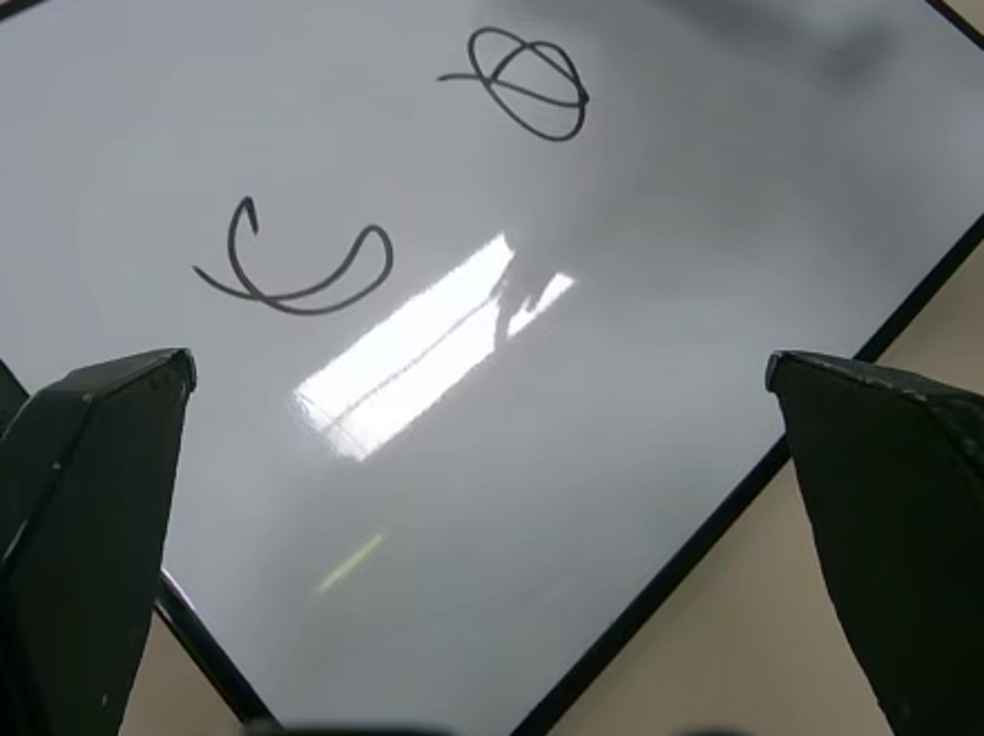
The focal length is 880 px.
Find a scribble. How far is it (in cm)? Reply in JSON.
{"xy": [543, 50], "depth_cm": 23.2}
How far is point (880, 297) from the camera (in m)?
0.218
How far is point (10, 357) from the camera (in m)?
0.175
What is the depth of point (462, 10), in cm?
23.3
